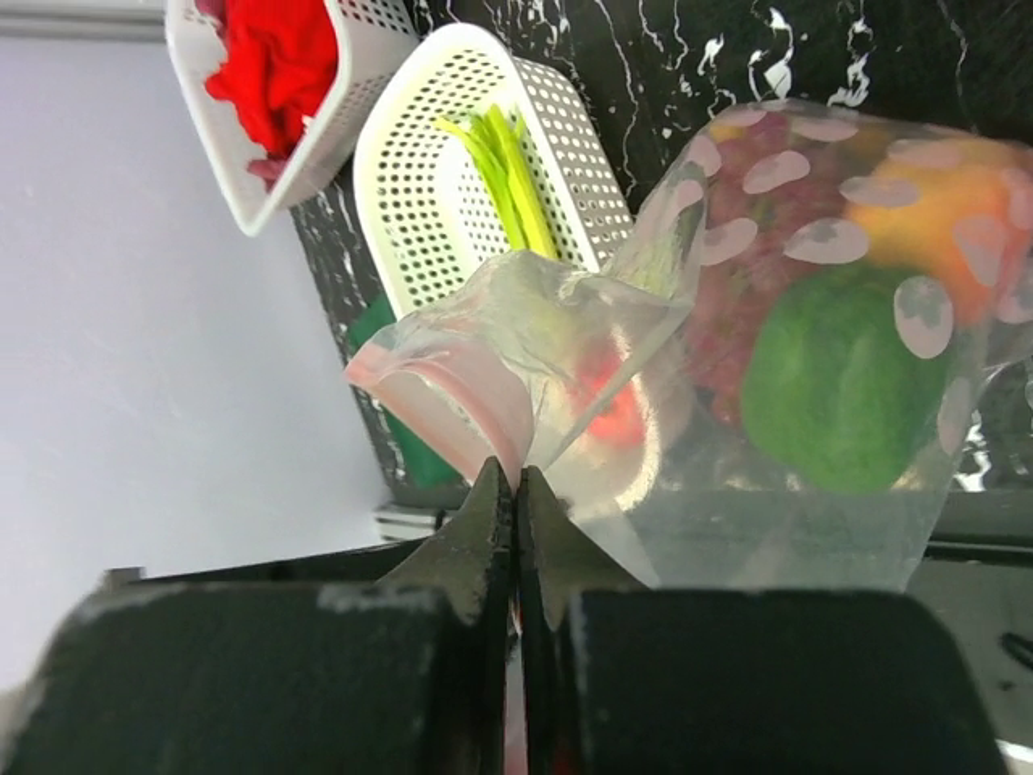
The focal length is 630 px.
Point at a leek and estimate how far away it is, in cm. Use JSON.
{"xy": [501, 170], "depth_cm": 50.3}
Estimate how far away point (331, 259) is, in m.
0.823
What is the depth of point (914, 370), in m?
0.213
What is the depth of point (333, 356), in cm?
94.8
